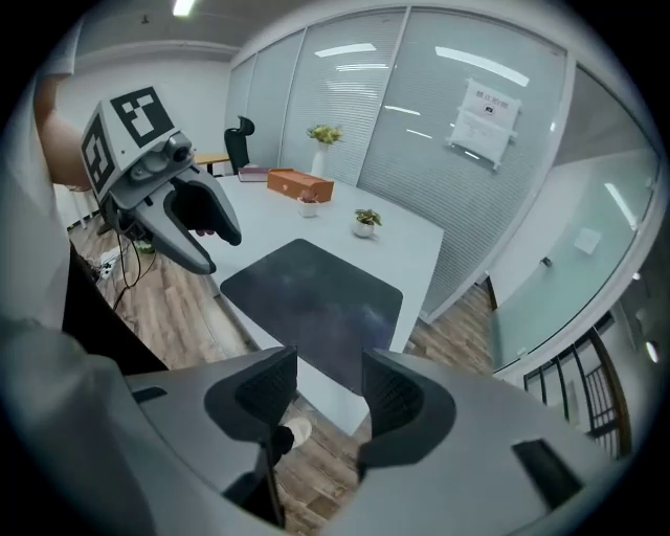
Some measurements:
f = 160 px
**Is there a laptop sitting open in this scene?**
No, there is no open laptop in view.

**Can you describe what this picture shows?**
A fisheye view from a gripper shows an office with a white table holding a dark mat, small potted plants, a vase and an orange box, while a person holds another gripper with black-and-white markers at the left.

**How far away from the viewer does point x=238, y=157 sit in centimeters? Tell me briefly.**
Point x=238, y=157 has a depth from the camera of 107.7 centimetres.

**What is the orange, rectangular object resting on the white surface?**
An orange box

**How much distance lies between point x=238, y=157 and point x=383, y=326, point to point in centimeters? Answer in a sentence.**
Taking depth into account, point x=238, y=157 and point x=383, y=326 are 163.2 centimetres apart.

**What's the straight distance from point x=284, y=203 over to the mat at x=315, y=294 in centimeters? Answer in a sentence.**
The actual distance between point x=284, y=203 and the mat at x=315, y=294 is close to 39.6 centimetres.

